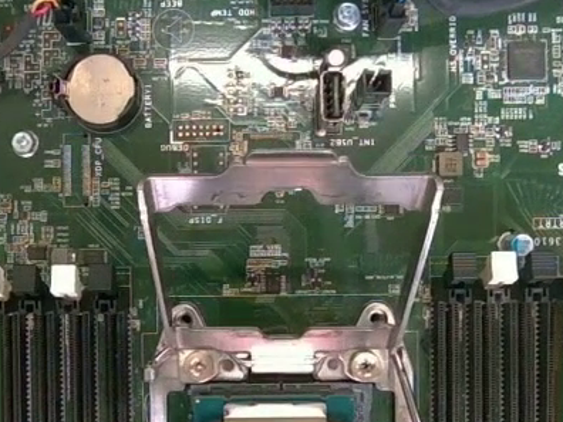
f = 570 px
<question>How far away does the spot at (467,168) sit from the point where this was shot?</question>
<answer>around 6.6 inches</answer>
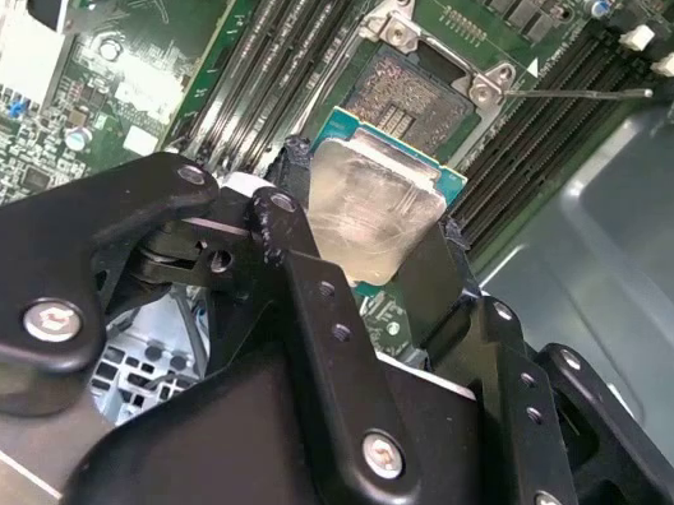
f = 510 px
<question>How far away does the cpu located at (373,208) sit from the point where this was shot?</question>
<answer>around 5.8 inches</answer>
